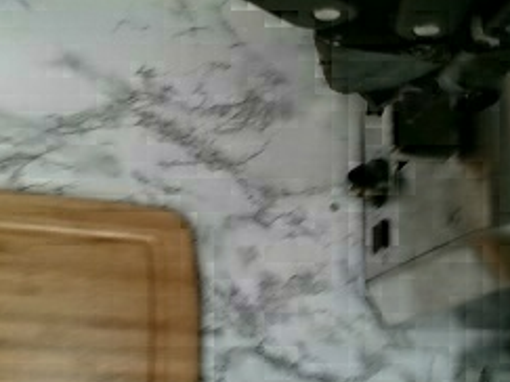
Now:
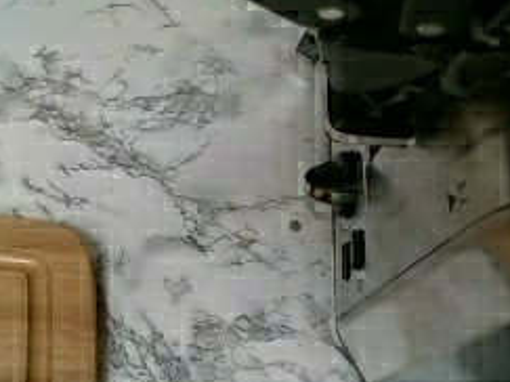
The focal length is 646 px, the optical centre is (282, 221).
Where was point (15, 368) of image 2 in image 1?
[142, 314]
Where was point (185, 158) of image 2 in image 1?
[251, 154]
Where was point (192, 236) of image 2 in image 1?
[257, 215]
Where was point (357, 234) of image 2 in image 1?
[384, 222]
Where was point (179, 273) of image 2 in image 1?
[249, 244]
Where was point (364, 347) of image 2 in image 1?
[386, 302]
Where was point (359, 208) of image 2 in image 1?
[387, 202]
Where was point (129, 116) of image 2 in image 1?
[208, 121]
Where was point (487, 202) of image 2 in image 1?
[475, 223]
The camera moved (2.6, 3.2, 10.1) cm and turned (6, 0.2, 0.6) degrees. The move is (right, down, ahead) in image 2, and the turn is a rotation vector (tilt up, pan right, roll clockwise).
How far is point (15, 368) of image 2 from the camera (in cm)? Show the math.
Same point in image 1: (142, 314)
Lens distortion: small
Without the rotation = (142, 314) rotated by (-6, -0.2, -0.6) degrees = (138, 386)
Shift in x = 138 − 15 = 123 px
Pixels from centre = 138 − 282 = -144 px
Depth = (focal length × move right − pixels from centre × move ahead) ÷ shift = (646 × 2.6 − (-144) × 10.1) ÷ 123 = (1679.6 − (-1454.4)) ÷ 123 = 3134 ÷ 123 = 25.5 cm
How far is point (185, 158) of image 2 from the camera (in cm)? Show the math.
Same point in image 1: (251, 154)
Lens distortion: small
Without the rotation = (251, 154) rotated by (-6, -0.2, -0.6) degrees = (249, 222)
Shift in x = 249 − 185 = 64 px
Pixels from centre = 249 − 282 = -33 px
Depth = (focal length × move right − pixels from centre × move ahead) ÷ shift = (646 × 2.6 − (-33) × 10.1) ÷ 64 = (1679.6 − (-333.3)) ÷ 64 = 2012.9 ÷ 64 = 31.5 cm
